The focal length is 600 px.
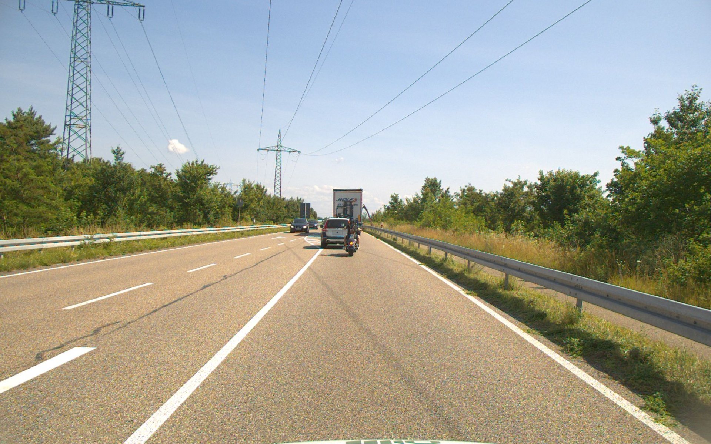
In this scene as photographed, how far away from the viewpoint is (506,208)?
55111mm

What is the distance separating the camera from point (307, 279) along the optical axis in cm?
1501

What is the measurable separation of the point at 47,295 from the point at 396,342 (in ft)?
24.7

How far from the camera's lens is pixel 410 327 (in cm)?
863

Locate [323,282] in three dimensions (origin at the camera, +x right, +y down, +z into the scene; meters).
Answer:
(-0.92, 1.48, 14.59)

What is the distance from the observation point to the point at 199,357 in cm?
650

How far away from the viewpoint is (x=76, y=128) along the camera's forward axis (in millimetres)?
72428

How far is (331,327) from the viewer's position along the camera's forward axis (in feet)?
27.6

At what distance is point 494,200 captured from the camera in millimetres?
63455

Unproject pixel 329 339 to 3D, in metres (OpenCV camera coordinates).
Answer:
(-0.42, 1.49, 7.73)

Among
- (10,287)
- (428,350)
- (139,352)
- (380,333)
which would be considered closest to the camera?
(139,352)

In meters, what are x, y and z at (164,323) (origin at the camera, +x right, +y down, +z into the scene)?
(-2.83, 1.44, 8.61)

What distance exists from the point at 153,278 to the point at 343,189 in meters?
38.1

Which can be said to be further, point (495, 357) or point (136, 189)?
point (136, 189)

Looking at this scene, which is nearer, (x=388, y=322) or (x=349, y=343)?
(x=349, y=343)

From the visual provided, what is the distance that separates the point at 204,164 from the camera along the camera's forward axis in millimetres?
53243

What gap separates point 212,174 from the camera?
52472mm

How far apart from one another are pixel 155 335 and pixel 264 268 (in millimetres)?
10373

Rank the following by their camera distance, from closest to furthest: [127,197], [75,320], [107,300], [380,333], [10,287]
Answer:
[380,333], [75,320], [107,300], [10,287], [127,197]

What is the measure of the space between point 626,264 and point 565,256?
244 inches

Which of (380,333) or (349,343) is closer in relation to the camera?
(349,343)

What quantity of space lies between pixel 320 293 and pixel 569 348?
19.9 feet

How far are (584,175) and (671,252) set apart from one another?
90.5ft
